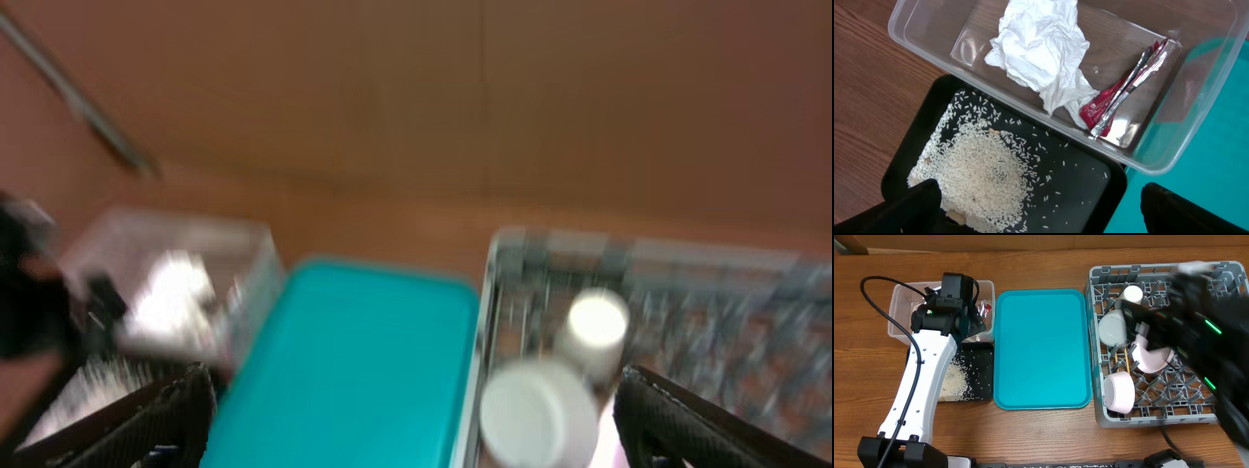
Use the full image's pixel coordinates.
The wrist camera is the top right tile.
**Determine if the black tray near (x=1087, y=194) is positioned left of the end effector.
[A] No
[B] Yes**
A

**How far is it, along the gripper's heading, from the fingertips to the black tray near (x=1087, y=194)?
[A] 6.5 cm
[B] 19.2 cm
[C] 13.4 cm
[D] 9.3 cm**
C

